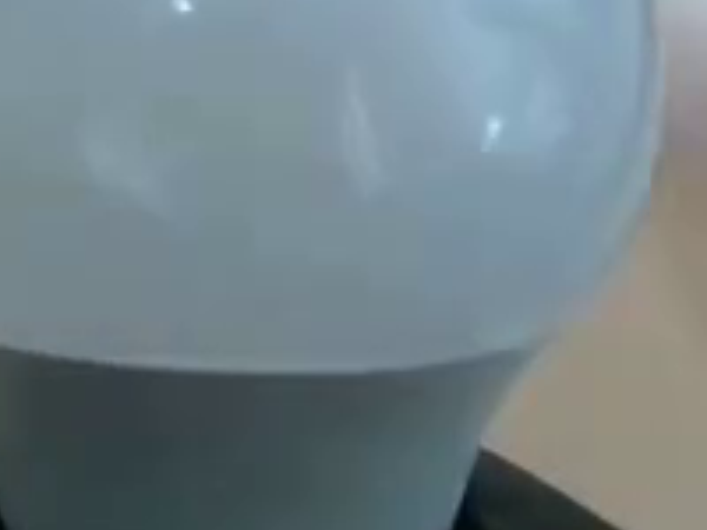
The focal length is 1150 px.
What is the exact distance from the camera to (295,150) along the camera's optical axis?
0.223ft

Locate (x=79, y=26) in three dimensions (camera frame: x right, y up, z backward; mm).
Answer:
(-16, 14, -66)

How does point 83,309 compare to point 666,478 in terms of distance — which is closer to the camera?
point 83,309

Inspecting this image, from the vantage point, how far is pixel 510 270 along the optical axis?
0.243 ft

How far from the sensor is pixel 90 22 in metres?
0.07

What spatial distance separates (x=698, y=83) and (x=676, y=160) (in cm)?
1.8

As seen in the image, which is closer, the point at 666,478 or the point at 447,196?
the point at 447,196

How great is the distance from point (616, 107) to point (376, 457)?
0.090 feet

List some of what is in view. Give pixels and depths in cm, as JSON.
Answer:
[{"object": "lightbulb", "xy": [245, 174], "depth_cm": 6.8}]

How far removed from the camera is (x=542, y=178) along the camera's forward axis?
0.07 m

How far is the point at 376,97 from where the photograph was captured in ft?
0.23

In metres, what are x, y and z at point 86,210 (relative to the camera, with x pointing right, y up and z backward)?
(-0.016, 0.003, -0.067)

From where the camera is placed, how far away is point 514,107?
7.3cm

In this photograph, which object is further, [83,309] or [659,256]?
[659,256]

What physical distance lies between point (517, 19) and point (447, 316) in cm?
1.8

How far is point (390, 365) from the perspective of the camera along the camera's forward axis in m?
0.07

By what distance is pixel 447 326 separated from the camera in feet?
0.24
